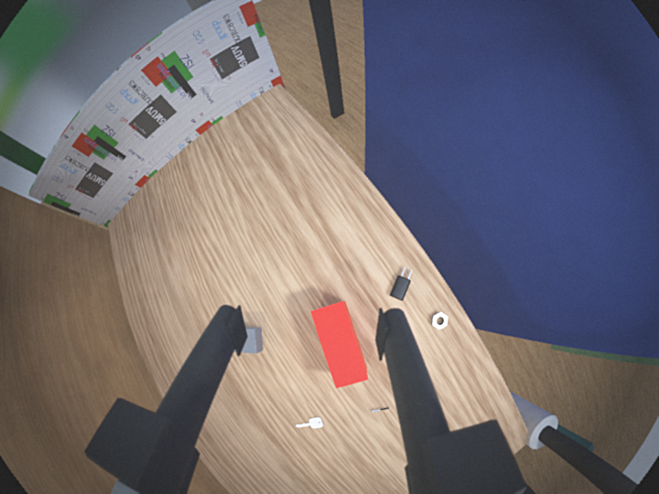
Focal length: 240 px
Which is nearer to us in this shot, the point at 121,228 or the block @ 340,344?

the block @ 340,344

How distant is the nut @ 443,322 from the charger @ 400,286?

0.102 m

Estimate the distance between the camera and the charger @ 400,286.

0.388 m

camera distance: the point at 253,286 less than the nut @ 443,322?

no

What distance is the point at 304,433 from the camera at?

0.363 m

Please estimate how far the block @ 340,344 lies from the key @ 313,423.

0.195 m

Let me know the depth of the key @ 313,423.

0.364 m

